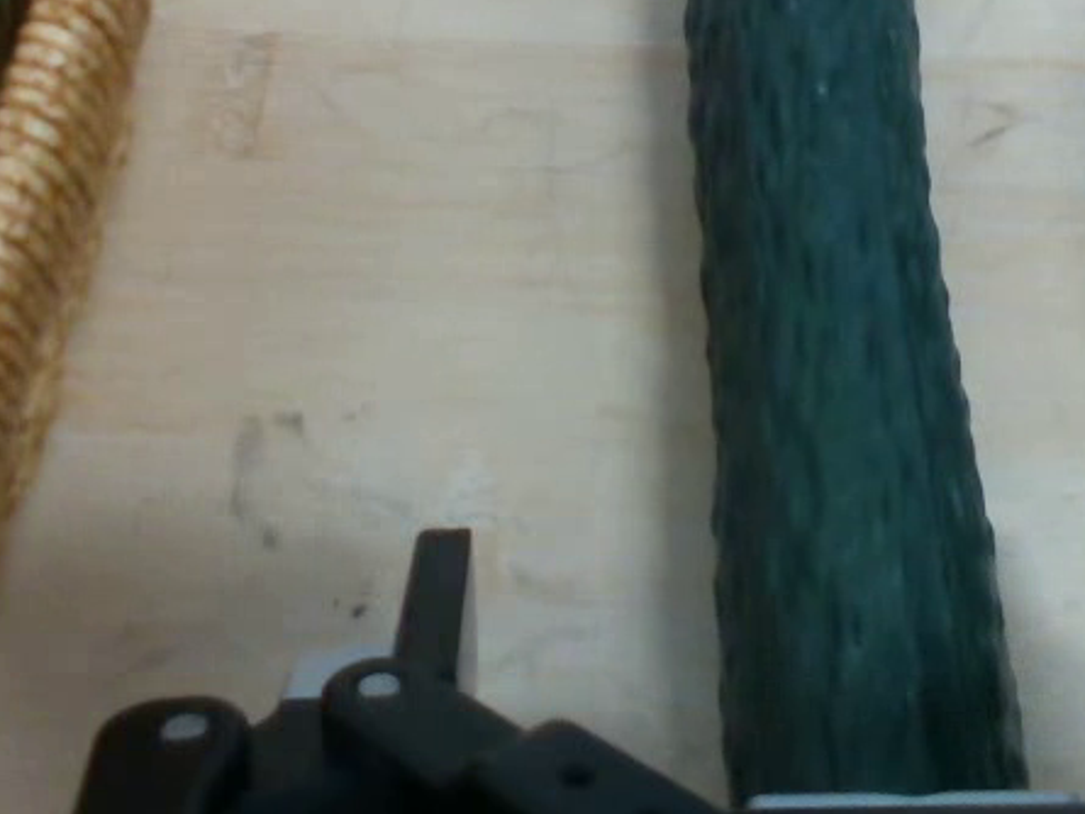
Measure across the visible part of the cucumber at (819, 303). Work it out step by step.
Physical span ≈ 3.5 cm
Edges: (706, 311), (947, 295)
Span in the image = √((947 − 706)² + (311 − 295)²) = 242 px
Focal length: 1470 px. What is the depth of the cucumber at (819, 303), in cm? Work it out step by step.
Distance from the camera = focal length × physical span ÷ span in the image = 1470 × 3.5 ÷ 242 = 21.3 cm
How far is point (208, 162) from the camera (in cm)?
25.5
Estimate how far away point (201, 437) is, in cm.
23.9
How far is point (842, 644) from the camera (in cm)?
19.2
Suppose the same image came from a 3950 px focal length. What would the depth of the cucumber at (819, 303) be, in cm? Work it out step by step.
Distance from the camera = focal length × physical span ÷ span in the image = 3950 × 3.5 ÷ 242 = 57.1 cm
